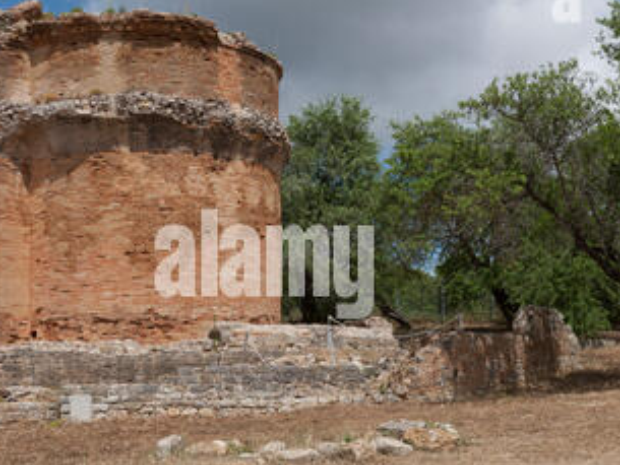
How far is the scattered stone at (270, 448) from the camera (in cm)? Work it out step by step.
Edges: (258, 452), (286, 444)
Actual size ≈ 36.0 cm
Size in the image = √((286 - 258)² + (452 - 444)²) = 29 px
Focal length ≈ 820 px
Distance = focal length × actual size / size in the image = 820 × 36.0 / 29 = 1017.9 cm
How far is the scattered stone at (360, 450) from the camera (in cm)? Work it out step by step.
Edges: (348, 449), (376, 449)
Actual size ≈ 33.3 cm
Size in the image = 376 - 348 = 28 px
Distance = focal length × actual size / size in the image = 820 × 33.3 / 28 = 975.2 cm
